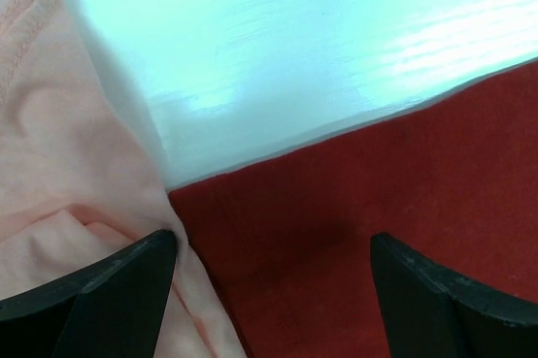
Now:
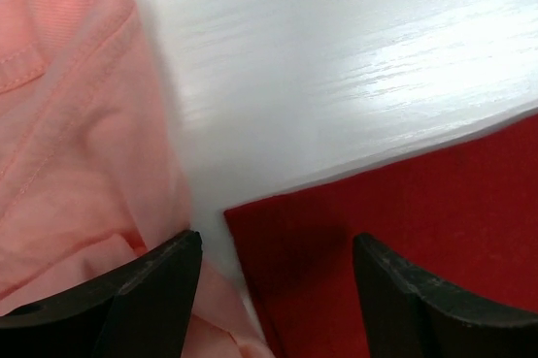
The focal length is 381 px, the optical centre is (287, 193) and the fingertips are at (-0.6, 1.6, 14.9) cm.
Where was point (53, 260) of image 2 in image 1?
[3, 236]
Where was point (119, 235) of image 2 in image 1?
[67, 211]
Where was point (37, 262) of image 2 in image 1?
out of view
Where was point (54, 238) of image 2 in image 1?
[7, 216]
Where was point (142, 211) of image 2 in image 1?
[91, 188]
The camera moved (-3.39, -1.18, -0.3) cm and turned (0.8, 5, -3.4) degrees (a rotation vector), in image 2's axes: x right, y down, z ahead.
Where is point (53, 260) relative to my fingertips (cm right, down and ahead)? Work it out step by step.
In image 1: (3, 236)
Lens distortion: small
Corrected for the turn = (3, 236) rotated by (-0.8, -5, 3.4) degrees = (-55, 226)
Shift in x = -55 - 53 = -108 px
Pixels from centre = -55 - 287 = -342 px
Depth = (focal length · move right - pixels from centre · move ahead) / shift = (381 · (-3.39) - (-342) · (-0.3)) / (-108) = (-1291.59 - 102.6) / (-108) = -1394.19 / (-108) = 12.9 cm
Right of the camera = (x - centre x) · depth / focal length = (53 - 287) · 12.9 / 381 = -7.9 cm
Down from the camera = (y - centre y) · depth / focal length = (260 - 193) · 12.9 / 381 = 2.3 cm
Offset = (right, down, depth) - fingertips = (-7.9, 2.3, 12.9) - (-0.6, 1.6, 14.9) = (-7.3, 0.7, -2.0) cm
Between the fingers? no
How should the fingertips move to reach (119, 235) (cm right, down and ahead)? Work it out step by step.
In image 1: (67, 211)
Lens distortion: small
Corrected for the turn = (67, 211) rotated by (-0.8, -5, 3.4) degrees = (19, 203)
Shift in x = 19 - 119 = -100 px
Pixels from centre = 19 - 287 = -268 px
Depth = (focal length · move right - pixels from centre · move ahead) / shift = (381 · (-3.39) - (-268) · (-0.3)) / (-100) = (-1291.59 - 80.4) / (-100) = -1371.99 / (-100) = 13.7 cm
Right of the camera = (x - centre x) · depth / focal length = (119 - 287) · 13.7 / 381 = -6.0 cm
Down from the camera = (y - centre y) · depth / focal length = (235 - 193) · 13.7 / 381 = 1.5 cm
Offset = (right, down, depth) - fingertips = (-6.0, 1.5, 13.7) - (-0.6, 1.6, 14.9) = (-5.4, -0.1, -1.2) cm
Between the fingers? no
